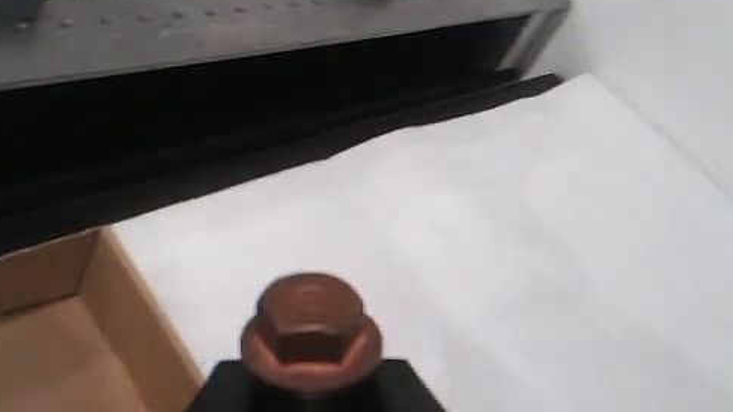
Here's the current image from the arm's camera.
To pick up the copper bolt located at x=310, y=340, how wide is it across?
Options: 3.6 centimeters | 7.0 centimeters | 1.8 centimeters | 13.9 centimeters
1.8 centimeters
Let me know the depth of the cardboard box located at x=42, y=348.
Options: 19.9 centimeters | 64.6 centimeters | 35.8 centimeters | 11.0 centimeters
35.8 centimeters
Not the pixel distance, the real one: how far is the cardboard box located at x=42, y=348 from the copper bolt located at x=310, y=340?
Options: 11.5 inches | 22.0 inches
11.5 inches
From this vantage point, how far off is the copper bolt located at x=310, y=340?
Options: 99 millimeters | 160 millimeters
99 millimeters
